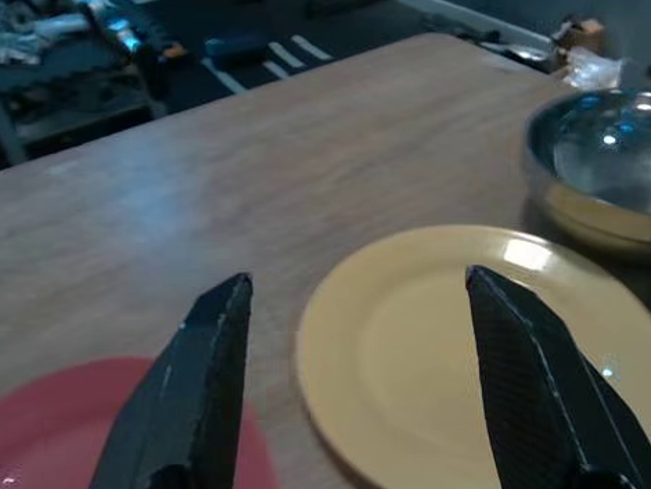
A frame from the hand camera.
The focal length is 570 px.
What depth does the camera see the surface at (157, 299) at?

It's 40.2 cm away.

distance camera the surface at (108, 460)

Its depth is about 7.1 cm.

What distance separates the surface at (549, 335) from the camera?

Somewhere near 8.3 cm.

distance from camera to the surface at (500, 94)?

The surface at (500, 94) sits about 60.1 cm away.

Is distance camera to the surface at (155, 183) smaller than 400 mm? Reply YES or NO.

NO

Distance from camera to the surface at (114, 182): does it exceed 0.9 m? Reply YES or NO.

NO

